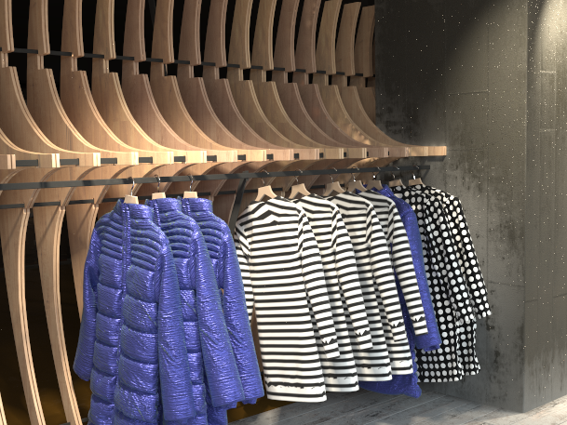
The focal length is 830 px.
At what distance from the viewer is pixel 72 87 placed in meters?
4.23

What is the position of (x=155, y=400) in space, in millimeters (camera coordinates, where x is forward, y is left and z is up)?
(3589, 555, -819)

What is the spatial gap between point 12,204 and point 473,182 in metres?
2.60

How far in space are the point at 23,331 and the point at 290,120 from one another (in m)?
1.96

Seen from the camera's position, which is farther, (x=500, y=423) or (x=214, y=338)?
(x=500, y=423)

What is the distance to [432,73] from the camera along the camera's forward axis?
5070mm

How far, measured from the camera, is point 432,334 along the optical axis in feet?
14.8

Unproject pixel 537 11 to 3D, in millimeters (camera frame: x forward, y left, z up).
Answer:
(4643, -1429, 1130)

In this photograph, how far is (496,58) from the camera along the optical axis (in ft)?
15.5

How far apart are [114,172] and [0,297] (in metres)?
5.74

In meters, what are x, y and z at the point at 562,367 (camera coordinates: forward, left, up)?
(5.03, -1.72, -0.96)

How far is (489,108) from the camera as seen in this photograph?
4.79 meters

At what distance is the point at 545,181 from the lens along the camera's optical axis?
188 inches

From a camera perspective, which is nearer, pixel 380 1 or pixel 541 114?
pixel 541 114

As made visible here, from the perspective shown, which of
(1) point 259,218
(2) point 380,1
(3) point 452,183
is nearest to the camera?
(1) point 259,218

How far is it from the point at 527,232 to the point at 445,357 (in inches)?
33.5

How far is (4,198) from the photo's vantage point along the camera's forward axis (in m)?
4.06

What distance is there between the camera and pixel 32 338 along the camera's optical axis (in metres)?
7.03

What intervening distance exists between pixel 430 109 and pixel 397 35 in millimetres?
542

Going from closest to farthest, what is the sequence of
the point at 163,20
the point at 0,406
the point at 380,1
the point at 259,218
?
the point at 0,406, the point at 259,218, the point at 163,20, the point at 380,1

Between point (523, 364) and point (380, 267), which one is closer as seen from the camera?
point (380, 267)

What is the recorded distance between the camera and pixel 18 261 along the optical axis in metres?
3.99

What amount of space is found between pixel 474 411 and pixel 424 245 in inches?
40.4
